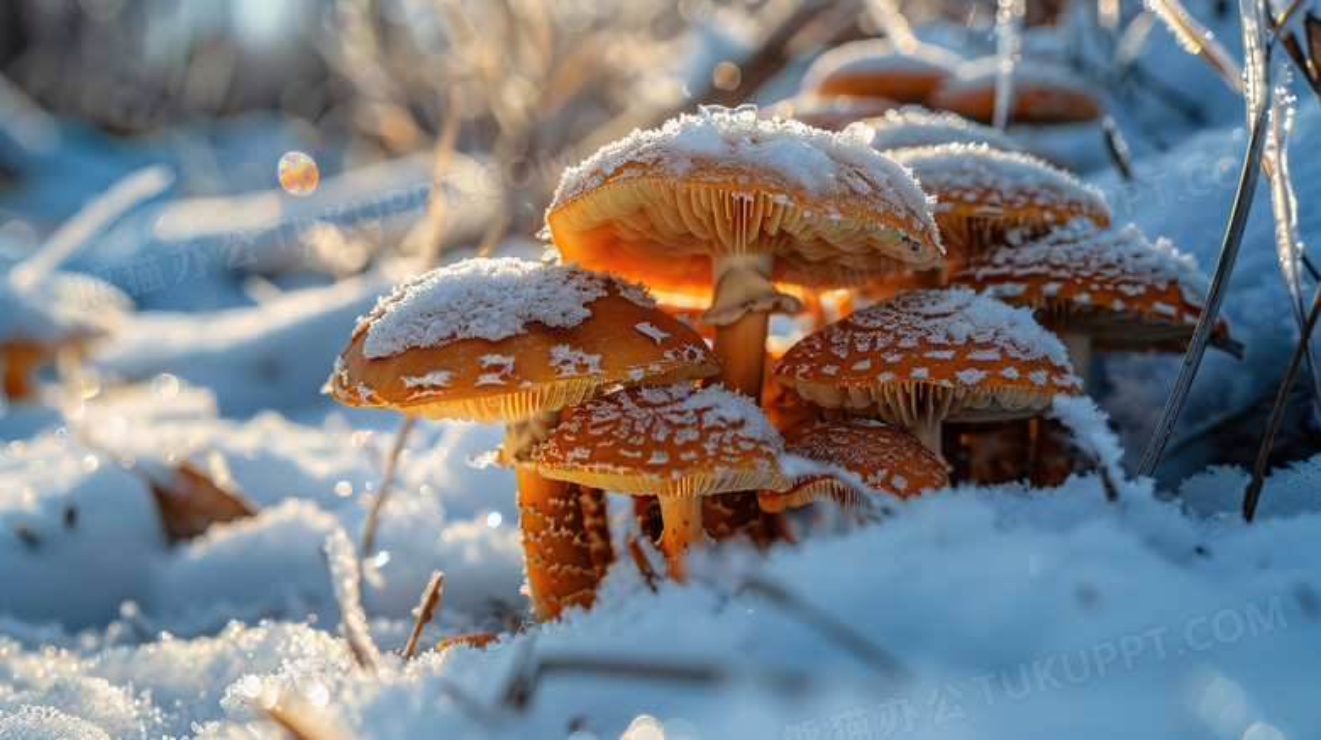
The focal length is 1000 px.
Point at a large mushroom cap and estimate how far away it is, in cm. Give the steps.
Pixel: (739, 200)
Opposite edges: (552, 204), (928, 204)
Apparent size = 928 - 552 = 376 px
Physical size ≈ 6.8 cm
Distance from the camera = focal length · physical size / apparent size = 1000 · 6.8 / 376 = 18.1 cm
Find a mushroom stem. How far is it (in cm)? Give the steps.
Pixel: (551, 525)
Opposite edges: (525, 417), (568, 605)
Apparent size = √((568 - 525)² + (605 - 417)²) = 193 px
Physical size ≈ 4.1 cm
Distance from the camera = focal length · physical size / apparent size = 1000 · 4.1 / 193 = 21.2 cm
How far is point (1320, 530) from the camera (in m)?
0.13
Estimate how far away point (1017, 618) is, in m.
0.12
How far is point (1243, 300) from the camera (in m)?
0.23
